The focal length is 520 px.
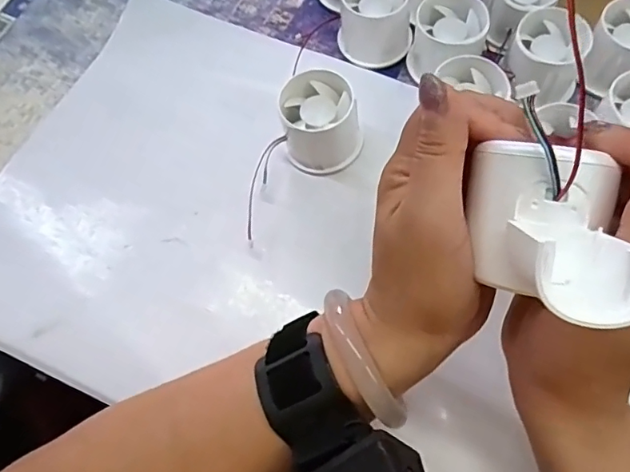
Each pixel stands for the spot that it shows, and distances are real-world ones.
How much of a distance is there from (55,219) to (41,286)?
0.161 ft

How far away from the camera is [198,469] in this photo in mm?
247

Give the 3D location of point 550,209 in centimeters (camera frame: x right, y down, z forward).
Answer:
(8.8, -1.0, 18.7)

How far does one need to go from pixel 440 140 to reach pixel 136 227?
0.248 metres

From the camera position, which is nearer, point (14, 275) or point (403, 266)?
point (403, 266)

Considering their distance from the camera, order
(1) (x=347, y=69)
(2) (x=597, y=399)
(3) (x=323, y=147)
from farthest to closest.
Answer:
1. (1) (x=347, y=69)
2. (3) (x=323, y=147)
3. (2) (x=597, y=399)

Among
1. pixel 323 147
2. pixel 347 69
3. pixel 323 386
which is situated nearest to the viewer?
pixel 323 386

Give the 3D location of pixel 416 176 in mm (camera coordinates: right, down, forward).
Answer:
(41, -24, 205)

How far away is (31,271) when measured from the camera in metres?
0.365

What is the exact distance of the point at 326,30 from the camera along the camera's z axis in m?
0.419

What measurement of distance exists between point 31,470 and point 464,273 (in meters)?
0.225

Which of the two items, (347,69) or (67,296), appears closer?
(67,296)

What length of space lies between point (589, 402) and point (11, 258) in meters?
0.361

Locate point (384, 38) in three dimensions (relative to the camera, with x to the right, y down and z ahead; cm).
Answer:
(5.4, -15.3, 39.0)

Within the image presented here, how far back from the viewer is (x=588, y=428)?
0.203 meters

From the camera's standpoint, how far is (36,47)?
1.451 ft

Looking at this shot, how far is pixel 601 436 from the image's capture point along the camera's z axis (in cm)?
20.2

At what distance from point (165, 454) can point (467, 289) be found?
6.30 inches

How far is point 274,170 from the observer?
1.185ft

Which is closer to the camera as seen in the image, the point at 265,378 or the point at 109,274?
the point at 265,378

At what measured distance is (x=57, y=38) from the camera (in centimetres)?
44.3

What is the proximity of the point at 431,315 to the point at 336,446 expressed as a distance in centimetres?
7.5

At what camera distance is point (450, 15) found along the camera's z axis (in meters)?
0.367
